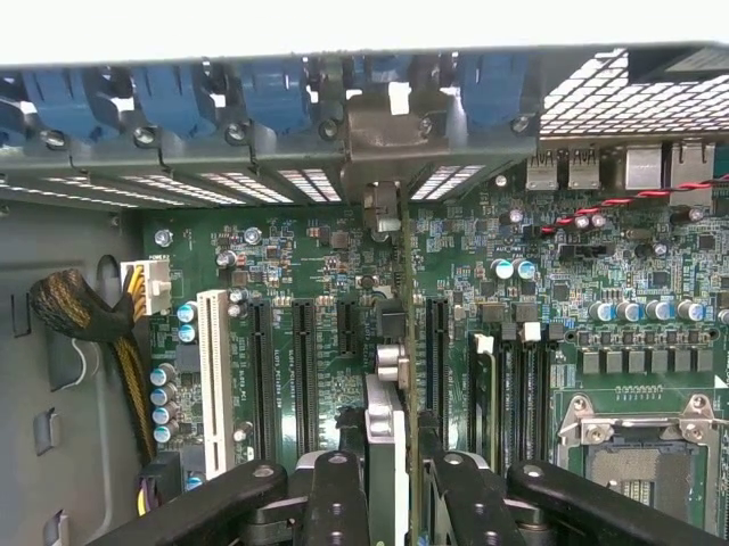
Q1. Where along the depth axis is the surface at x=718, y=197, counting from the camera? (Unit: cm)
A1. Around 20.4 centimetres.

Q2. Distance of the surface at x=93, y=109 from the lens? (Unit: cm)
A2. I'd estimate 8.7 centimetres.

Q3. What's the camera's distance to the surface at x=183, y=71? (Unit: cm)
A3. The surface at x=183, y=71 sits about 8.3 centimetres away.

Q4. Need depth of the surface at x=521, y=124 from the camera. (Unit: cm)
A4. Somewhere near 9.6 centimetres.

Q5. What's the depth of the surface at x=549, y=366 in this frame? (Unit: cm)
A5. Somewhere near 20.7 centimetres.

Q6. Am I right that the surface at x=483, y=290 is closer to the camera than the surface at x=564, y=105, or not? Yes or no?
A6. no

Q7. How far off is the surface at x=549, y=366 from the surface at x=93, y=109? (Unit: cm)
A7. 19.8 centimetres or so.

